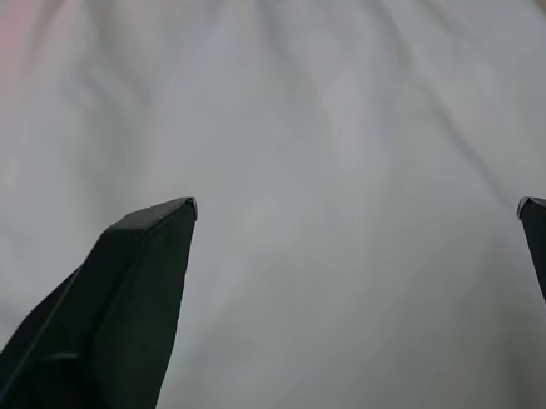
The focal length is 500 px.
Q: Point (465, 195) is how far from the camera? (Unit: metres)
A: ~0.157 metres
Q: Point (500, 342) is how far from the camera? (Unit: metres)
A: ~0.132 metres
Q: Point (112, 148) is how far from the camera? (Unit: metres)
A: ~0.188 metres
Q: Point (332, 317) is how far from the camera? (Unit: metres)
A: ~0.145 metres
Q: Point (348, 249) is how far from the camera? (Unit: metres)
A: ~0.155 metres
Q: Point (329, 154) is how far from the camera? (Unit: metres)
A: ~0.172 metres
